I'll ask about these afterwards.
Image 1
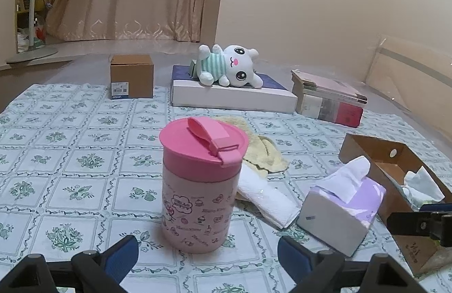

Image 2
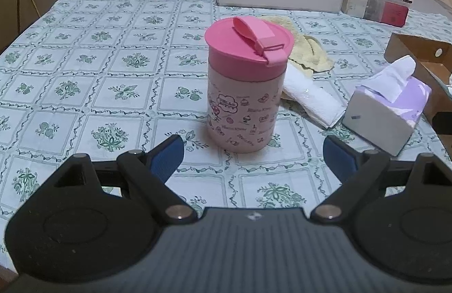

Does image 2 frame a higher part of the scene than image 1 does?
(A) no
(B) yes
A
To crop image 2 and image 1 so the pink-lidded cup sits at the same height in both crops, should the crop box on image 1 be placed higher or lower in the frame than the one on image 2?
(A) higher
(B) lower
B
